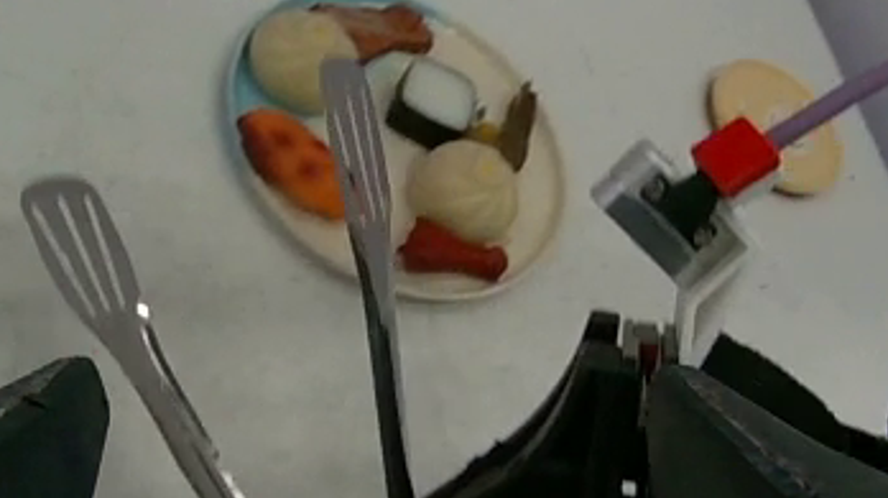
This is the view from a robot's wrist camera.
Q: To keep the white dumpling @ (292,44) in the shot while discarding one half, left or right, which half goes?
A: right
Q: Turned upside down by a half turn, would the image show the white dumpling in its left half?
A: no
